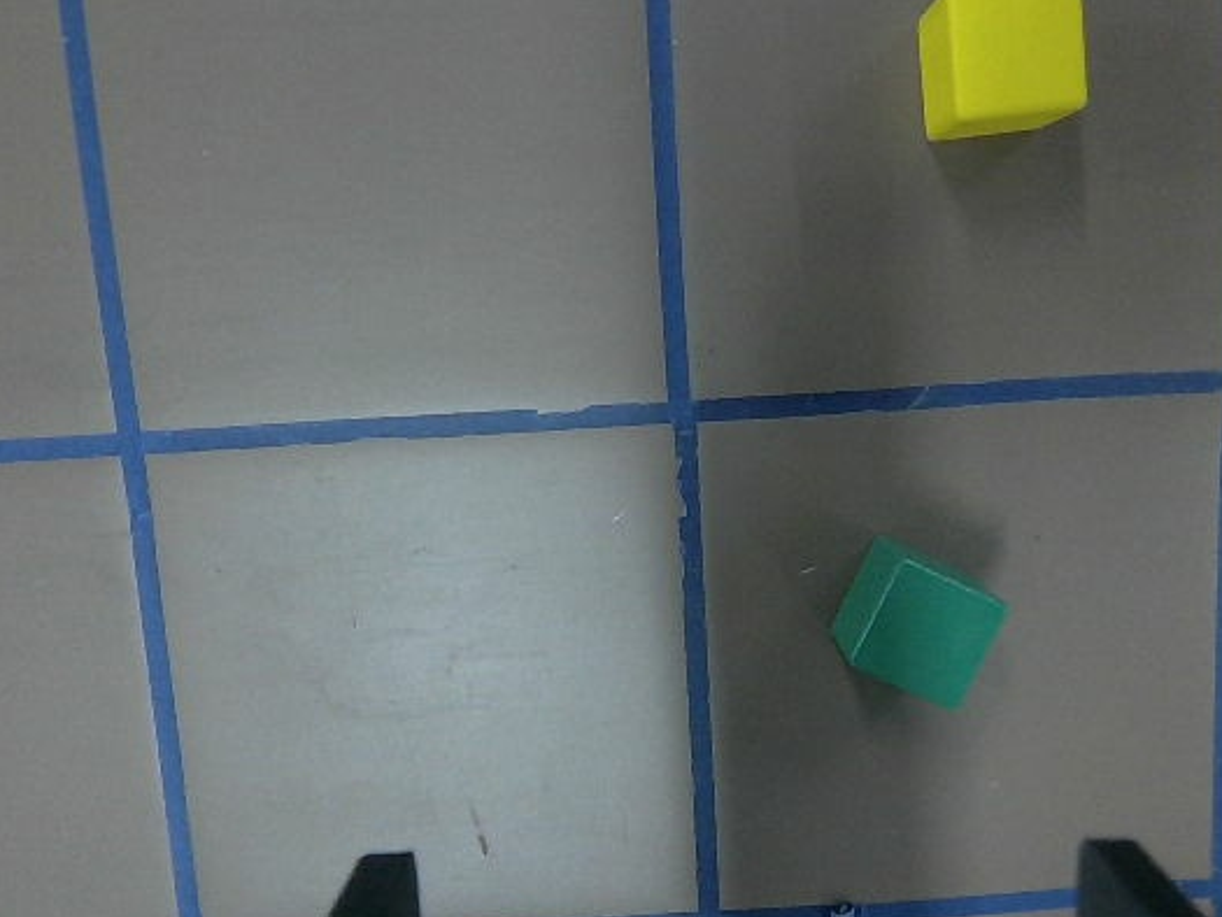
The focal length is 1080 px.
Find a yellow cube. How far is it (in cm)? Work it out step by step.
Location: (999, 38)
Edge pixels: (924, 63), (1083, 47)
Span in pixels = sqrt((1083 - 924)**2 + (63 - 47)**2) = 160 px
True span ~ 5.9 cm
Distance = focal length * true span / span in pixels = 1080 * 5.9 / 160 = 39.8 cm
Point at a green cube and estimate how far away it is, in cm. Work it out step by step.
Location: (915, 624)
Edge pixels: (848, 591), (982, 658)
Span in pixels = sqrt((982 - 848)**2 + (658 - 591)**2) = 150 px
True span ~ 6.1 cm
Distance = focal length * true span / span in pixels = 1080 * 6.1 / 150 = 43.9 cm
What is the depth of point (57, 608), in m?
0.478
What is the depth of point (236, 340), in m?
0.462
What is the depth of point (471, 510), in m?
0.475
